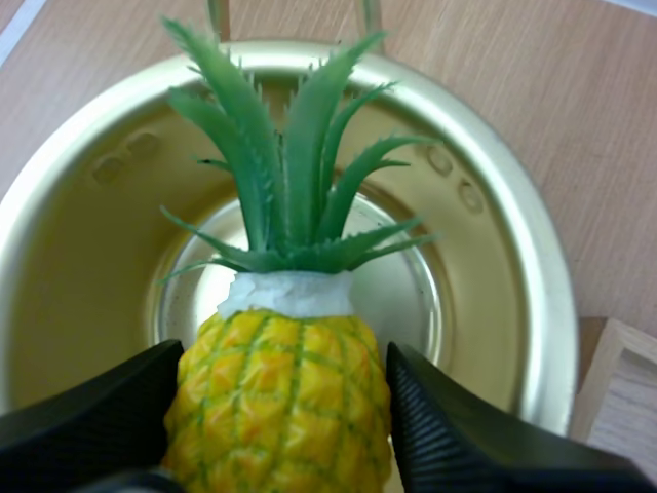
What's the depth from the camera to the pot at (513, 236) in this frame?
Approx. 101 mm
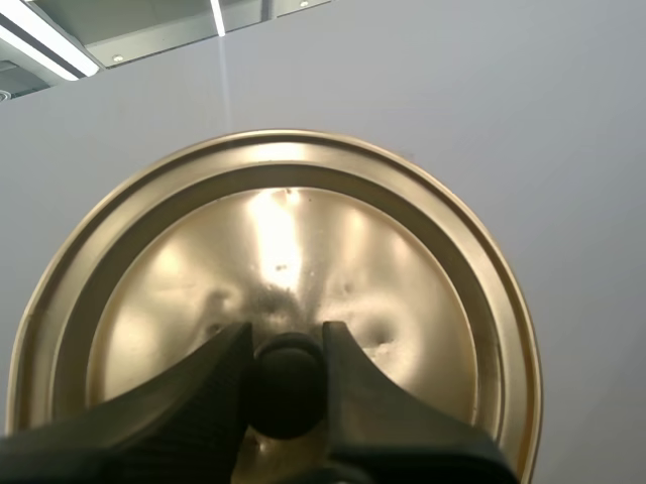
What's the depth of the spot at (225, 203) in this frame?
Approx. 146 mm
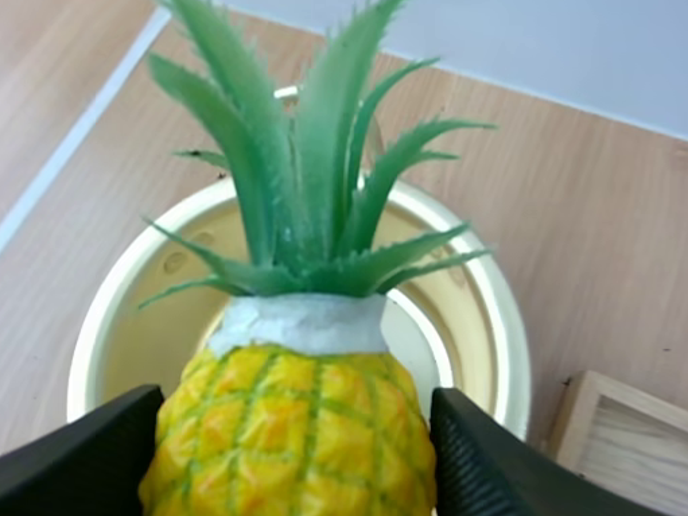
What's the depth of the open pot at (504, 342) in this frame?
Approx. 175 mm
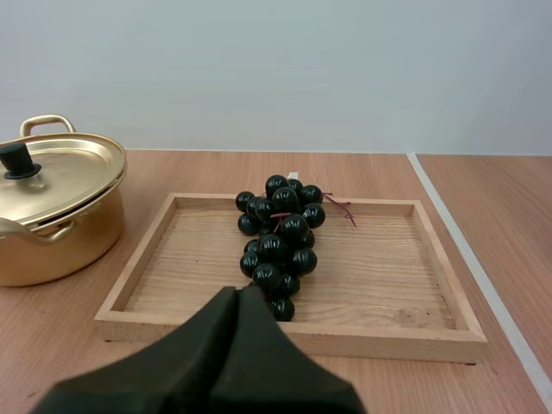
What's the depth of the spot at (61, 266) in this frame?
Approx. 280 mm
